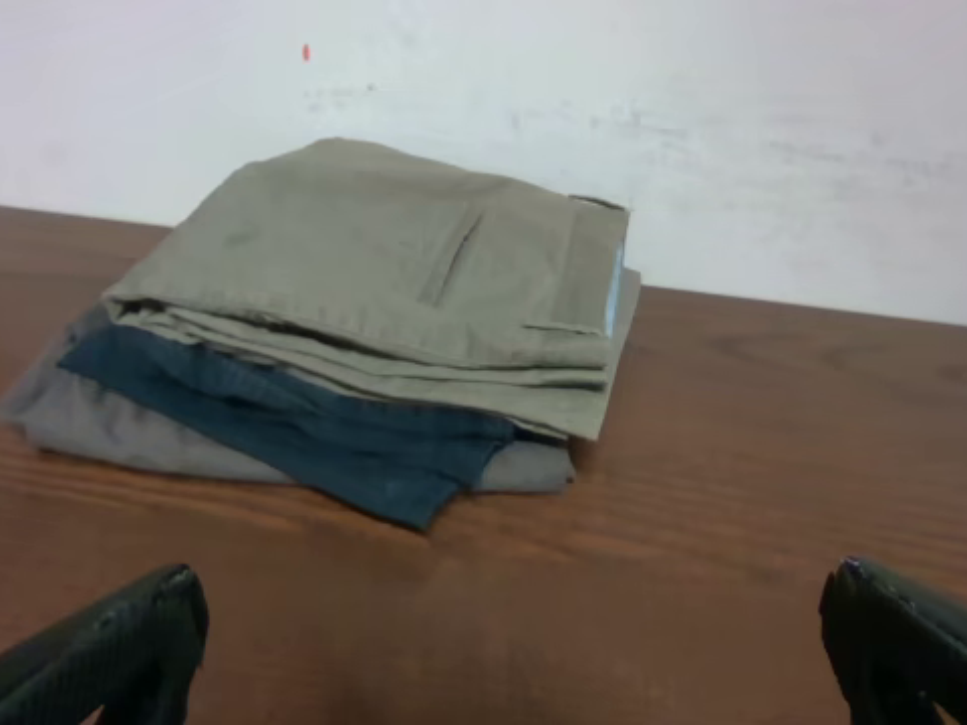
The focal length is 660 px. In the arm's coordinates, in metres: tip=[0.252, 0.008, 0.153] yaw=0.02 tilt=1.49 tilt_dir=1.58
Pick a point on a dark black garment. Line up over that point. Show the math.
Dark black garment: pixel (387, 456)
Where the gripper would land: below the picture
Gap right in the picture ≈ -0.045 m
Gap up in the picture ≈ 0.198 m
Picture right, in the arm's axes = (cos(yaw), sin(yaw)) = (cos(0.02), sin(0.02)) = (1.000, 0.020)
Picture up, in the arm's axes = (-sin(yaw), cos(yaw)) = (-0.020, 1.000)
Move = gap right * picture right + gap up * picture up = -0.045 * (1.000, 0.020) + 0.198 * (-0.020, 1.000) = (-0.049, 0.197) m
Target = tip + move = (0.252, 0.008) + (-0.049, 0.197) = (0.203, 0.205) m
Distance to move = sqrt((-0.049)^2 + 0.197^2) = 0.203 m
Lined up to begin with (within 0.02 m)? 0.203 >= 0.02, so no
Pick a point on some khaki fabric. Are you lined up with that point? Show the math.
Khaki fabric: pixel (434, 268)
Where the gripper would land: below the picture
Gap right in the picture ≈ -0.039 m
Gap up in the picture ≈ 0.328 m
Picture right, in the arm's axes = (cos(yaw), sin(yaw)) = (cos(0.02), sin(0.02)) = (1.000, 0.020)
Picture up, in the arm's axes = (-sin(yaw), cos(yaw)) = (-0.020, 1.000)
Move = gap right * picture right + gap up * picture up = -0.039 * (1.000, 0.020) + 0.328 * (-0.020, 1.000) = (-0.046, 0.327) m
Target = tip + move = (0.252, 0.008) + (-0.046, 0.327) = (0.206, 0.335) m
Distance to move = sqrt((-0.046)^2 + 0.327^2) = 0.330 m
Lined up (within 0.02 m)? 0.330 >= 0.02, so no
